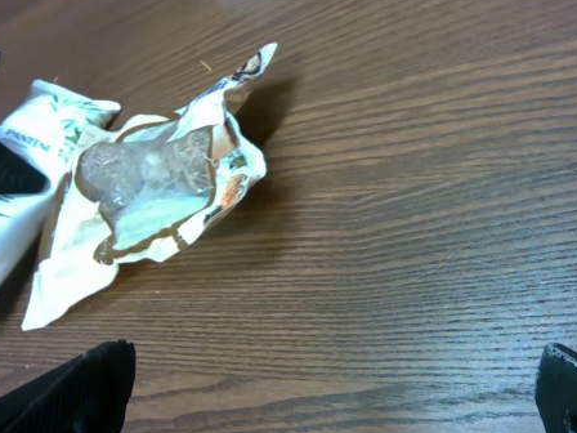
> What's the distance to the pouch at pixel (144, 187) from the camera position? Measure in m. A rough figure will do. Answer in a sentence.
Looking through the camera, the pouch at pixel (144, 187) is about 0.25 m away.
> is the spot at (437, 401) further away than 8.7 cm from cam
yep
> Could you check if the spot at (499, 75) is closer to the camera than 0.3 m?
yep
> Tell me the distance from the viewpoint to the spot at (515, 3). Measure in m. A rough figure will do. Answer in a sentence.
In this image, the depth of the spot at (515, 3) is roughly 0.22 m.
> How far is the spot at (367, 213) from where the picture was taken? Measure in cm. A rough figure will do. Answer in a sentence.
In this image, the depth of the spot at (367, 213) is roughly 21 cm.
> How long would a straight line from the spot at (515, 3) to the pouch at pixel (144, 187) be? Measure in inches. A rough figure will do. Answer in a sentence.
As the crow flies, the spot at (515, 3) to the pouch at pixel (144, 187) is 9 in.
